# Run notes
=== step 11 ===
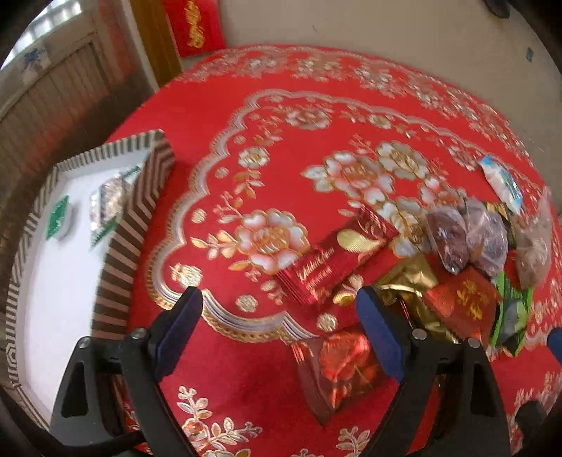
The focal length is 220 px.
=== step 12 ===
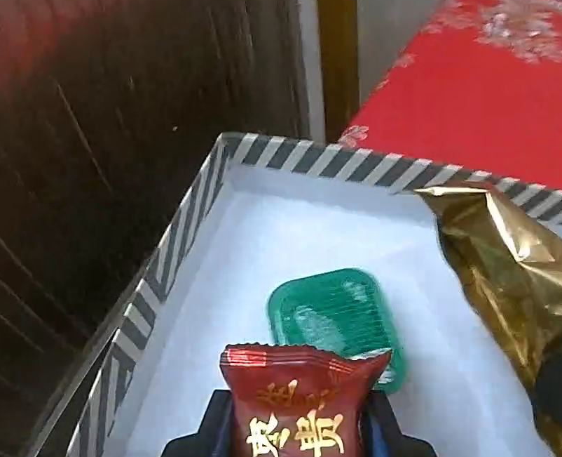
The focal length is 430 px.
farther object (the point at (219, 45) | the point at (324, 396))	the point at (219, 45)
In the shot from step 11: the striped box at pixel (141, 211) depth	14.1 centimetres
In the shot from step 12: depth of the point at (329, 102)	67.8 centimetres
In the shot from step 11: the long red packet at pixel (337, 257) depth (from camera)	12.6 centimetres
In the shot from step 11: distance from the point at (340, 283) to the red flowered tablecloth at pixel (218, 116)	22.2 centimetres
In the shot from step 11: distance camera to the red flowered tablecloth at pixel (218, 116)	22.2 centimetres
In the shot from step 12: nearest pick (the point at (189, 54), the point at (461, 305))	the point at (461, 305)
